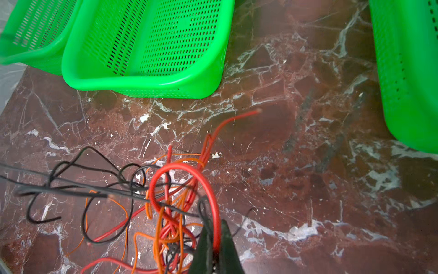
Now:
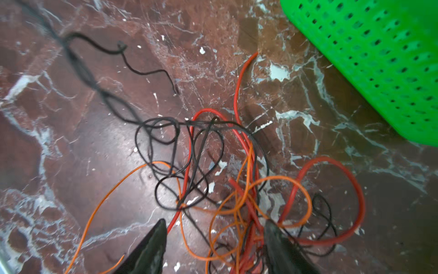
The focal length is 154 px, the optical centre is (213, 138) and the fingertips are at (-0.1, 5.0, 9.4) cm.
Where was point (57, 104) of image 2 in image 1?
[61, 208]
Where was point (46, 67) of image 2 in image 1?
[53, 195]
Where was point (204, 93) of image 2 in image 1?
[118, 151]
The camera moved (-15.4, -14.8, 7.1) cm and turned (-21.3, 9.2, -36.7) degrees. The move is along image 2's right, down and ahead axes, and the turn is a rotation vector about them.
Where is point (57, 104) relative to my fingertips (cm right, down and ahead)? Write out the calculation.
In image 1: (61, 208)
Lens distortion: small, but non-square pixels can throw off triangulation
Depth by eye ≈ 16.1 cm
Right of the camera ≈ -16.3 cm
Down from the camera ≈ -3.3 cm
Offset = (right, down, depth) − fingertips = (-16.3, -3.3, 16.1) − (-0.1, 5.0, 9.4) = (-16.2, -8.3, 6.7) cm
Would the fingertips close on that exact spot? no
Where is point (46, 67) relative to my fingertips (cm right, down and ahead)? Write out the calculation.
In image 1: (53, 195)
Lens distortion: small, but non-square pixels can throw off triangulation
Depth by eye ≈ 16.2 cm
Right of the camera ≈ -17.6 cm
Down from the camera ≈ -7.0 cm
Offset = (right, down, depth) − fingertips = (-17.6, -7.0, 16.2) − (-0.1, 5.0, 9.4) = (-17.5, -12.0, 6.8) cm
Would the fingertips close on that exact spot? no
